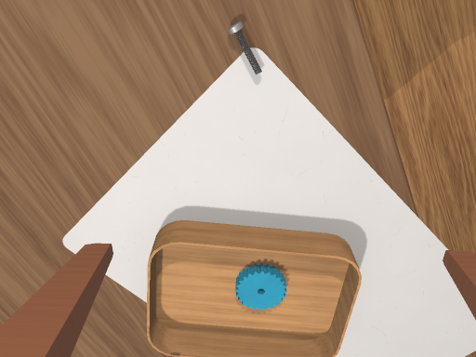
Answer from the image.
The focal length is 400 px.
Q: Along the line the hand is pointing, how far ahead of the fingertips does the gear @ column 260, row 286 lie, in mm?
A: The axial distance from the jaws to the gear @ column 260, row 286 is 187 mm.
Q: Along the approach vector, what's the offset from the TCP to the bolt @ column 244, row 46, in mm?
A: The forward distance from the fingertips along the approach axis to the bolt @ column 244, row 46 is 200 mm.
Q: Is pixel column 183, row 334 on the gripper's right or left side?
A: To reach pixel column 183, row 334, the hand has to go left.
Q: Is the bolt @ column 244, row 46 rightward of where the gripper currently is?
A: no
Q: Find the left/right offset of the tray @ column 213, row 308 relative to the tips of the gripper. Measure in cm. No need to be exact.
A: The arm's lateral step to align the jaws with the tray @ column 213, row 308 is 4 cm to the left.
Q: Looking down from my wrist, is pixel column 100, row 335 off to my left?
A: yes
